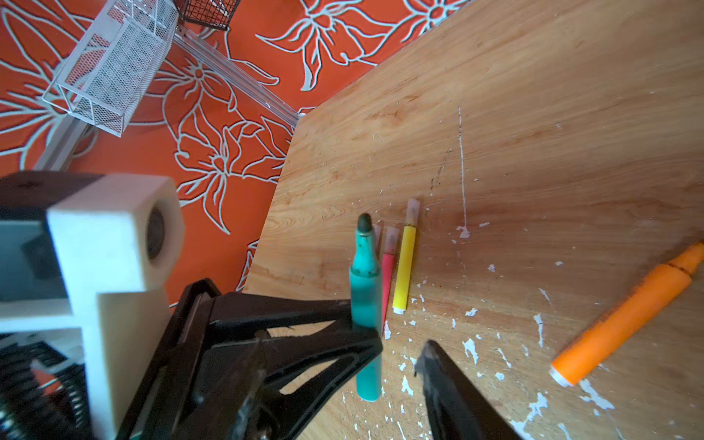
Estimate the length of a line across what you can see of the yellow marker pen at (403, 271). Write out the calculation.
Actual size ≈ 13.5 cm
Edges: (398, 314), (413, 199)
Size in the image = √((413 − 398)² + (314 − 199)²) = 116 px
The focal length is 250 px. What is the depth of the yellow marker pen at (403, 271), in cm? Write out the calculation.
Depth = focal length × actual size ÷ size in the image = 250 × 13.5 ÷ 116 = 29.1 cm
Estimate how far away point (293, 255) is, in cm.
52.4
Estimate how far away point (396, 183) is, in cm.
37.2
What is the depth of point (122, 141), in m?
0.549
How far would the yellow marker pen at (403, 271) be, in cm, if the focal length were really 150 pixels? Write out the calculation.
Depth = focal length × actual size ÷ size in the image = 150 × 13.5 ÷ 116 = 17.5 cm
